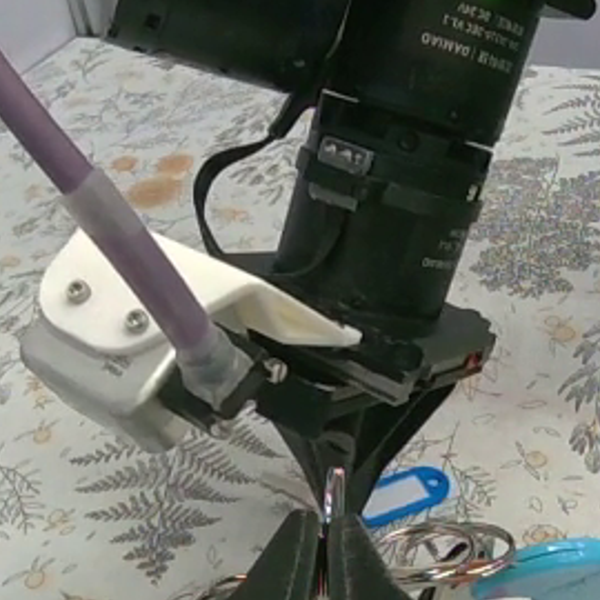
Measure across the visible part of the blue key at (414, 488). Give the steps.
Real span ≈ 3.5 cm
Opposite edges: (367, 507), (446, 477)
Apparent span = √((446 - 367)² + (507 - 477)²) = 85 px
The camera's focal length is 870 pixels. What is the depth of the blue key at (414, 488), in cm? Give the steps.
Depth = focal length · real span / apparent span = 870 · 3.5 / 85 = 35.8 cm
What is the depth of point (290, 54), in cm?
22.4
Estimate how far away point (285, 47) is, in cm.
22.3
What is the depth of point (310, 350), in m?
0.24
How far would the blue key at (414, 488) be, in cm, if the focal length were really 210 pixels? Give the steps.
Depth = focal length · real span / apparent span = 210 · 3.5 / 85 = 8.6 cm
